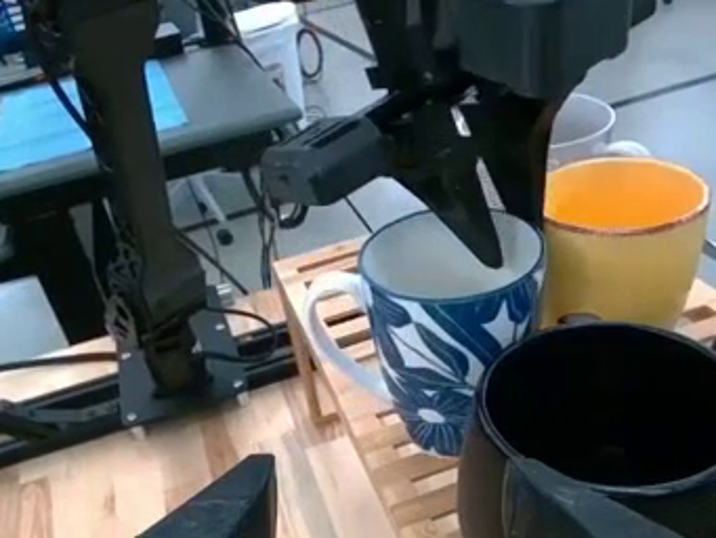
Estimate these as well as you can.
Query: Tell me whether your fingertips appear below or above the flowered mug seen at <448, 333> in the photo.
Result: below
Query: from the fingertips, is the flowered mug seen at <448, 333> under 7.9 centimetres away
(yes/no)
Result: no
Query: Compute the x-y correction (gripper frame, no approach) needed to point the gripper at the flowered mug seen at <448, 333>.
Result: right by 4.1 centimetres, down by 3.3 centimetres
